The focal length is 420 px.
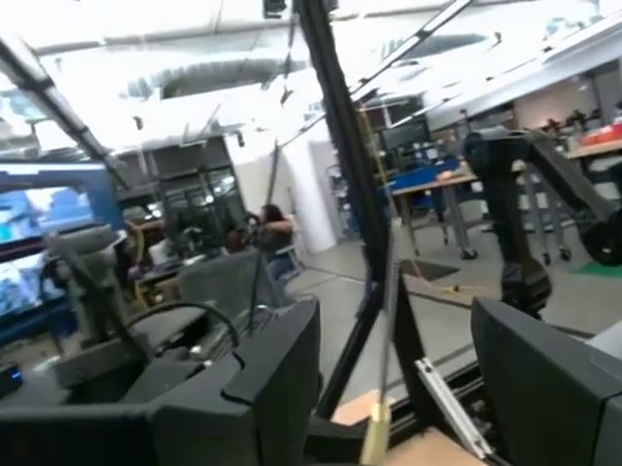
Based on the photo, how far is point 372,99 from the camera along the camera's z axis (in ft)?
19.172

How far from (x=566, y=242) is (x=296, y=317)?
4.568 metres

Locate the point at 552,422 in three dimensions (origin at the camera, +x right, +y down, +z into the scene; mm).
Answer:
(41, 32, 66)

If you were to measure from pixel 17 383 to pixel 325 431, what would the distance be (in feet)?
3.487

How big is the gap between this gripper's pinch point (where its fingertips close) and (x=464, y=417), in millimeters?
536

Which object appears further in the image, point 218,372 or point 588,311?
point 588,311

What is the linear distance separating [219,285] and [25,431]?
2415 millimetres

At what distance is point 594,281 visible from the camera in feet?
9.841

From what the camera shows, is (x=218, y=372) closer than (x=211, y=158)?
Yes

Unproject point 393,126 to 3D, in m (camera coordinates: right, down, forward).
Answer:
(1.153, -1.487, 5.768)

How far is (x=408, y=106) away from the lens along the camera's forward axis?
18.975ft

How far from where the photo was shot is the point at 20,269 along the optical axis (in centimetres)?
108.6

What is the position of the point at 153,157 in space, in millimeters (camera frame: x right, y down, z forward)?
(-1904, -925, 5337)

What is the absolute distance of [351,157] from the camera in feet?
1.912

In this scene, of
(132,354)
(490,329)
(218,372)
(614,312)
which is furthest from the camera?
(614,312)

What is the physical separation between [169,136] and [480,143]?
207.05 inches

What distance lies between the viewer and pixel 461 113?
5635 millimetres

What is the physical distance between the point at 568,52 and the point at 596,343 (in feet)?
18.245

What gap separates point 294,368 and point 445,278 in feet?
14.418

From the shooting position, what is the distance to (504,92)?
5.436 metres

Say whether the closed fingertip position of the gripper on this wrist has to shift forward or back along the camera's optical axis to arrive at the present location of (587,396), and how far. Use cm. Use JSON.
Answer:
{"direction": "back", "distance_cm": 5.1}

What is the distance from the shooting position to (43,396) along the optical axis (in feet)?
3.004

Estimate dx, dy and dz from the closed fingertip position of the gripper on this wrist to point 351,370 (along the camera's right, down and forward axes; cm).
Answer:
(3.7, 17.4, 47.7)

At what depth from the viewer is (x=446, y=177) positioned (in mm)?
4588

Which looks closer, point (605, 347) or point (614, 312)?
point (605, 347)

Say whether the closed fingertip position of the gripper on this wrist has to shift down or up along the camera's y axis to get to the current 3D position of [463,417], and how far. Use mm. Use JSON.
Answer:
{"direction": "down", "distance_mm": 233}

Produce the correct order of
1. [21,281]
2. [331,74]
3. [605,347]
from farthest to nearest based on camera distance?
[21,281]
[605,347]
[331,74]
